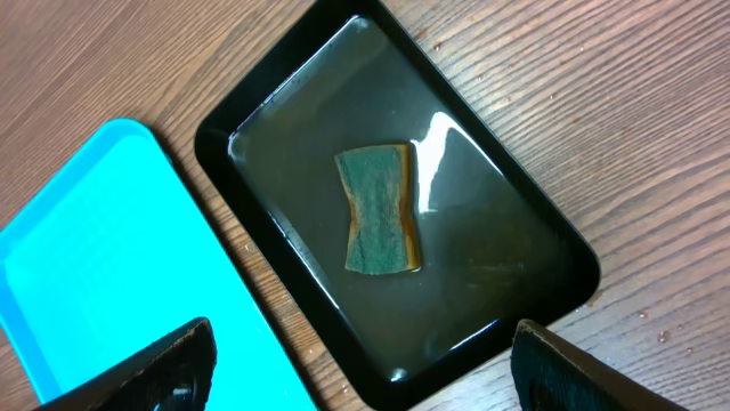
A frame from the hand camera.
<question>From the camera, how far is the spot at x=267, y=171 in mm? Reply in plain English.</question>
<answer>About 322 millimeters.</answer>
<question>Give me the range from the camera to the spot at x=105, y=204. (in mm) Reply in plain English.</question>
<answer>The spot at x=105, y=204 sits about 382 millimeters away.</answer>
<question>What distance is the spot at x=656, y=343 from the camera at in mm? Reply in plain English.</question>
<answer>Depth: 245 millimeters.</answer>
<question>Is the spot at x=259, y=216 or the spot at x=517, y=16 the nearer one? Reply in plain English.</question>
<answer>The spot at x=517, y=16 is nearer.</answer>
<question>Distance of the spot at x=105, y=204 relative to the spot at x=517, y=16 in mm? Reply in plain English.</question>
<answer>419 millimeters or so.</answer>
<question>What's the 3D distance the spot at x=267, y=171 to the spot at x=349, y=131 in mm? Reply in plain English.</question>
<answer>They're about 82 millimeters apart.</answer>
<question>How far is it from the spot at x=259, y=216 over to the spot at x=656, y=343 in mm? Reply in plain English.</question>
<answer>About 304 millimeters.</answer>
